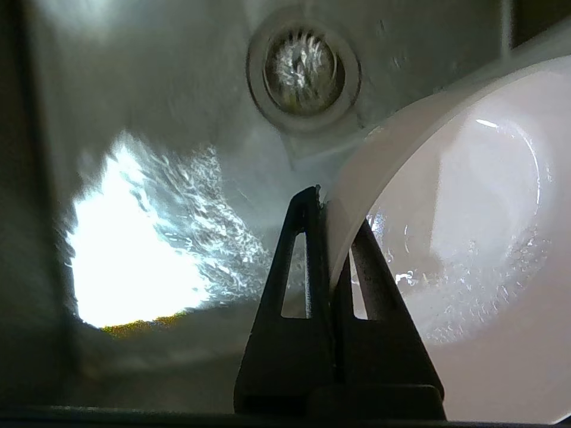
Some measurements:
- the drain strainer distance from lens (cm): 37
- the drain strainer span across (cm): 11
